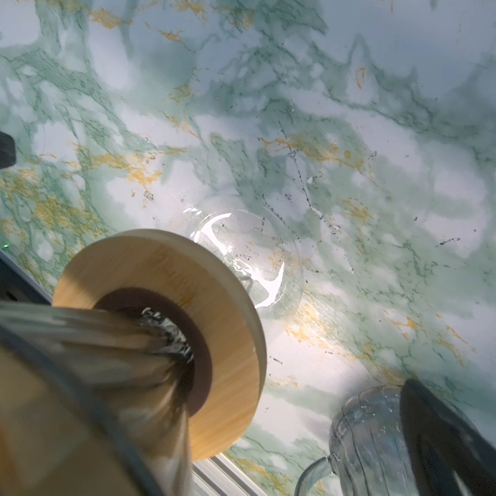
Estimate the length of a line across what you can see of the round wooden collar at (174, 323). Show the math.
True size: about 9.0 cm
Opposite edges: (99, 240), (254, 411)
Size in pixels = sqrt((254 - 99)^2 + (411 - 240)^2) = 231 px
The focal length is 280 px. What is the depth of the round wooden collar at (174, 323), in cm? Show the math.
Depth = focal length * true size / size in pixels = 280 * 9.0 / 231 = 10.9 cm
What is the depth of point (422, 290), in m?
0.206
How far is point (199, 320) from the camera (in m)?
0.111
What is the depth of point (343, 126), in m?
0.194
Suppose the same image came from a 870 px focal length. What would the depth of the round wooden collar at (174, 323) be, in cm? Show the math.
Depth = focal length * true size / size in pixels = 870 * 9.0 / 231 = 33.9 cm
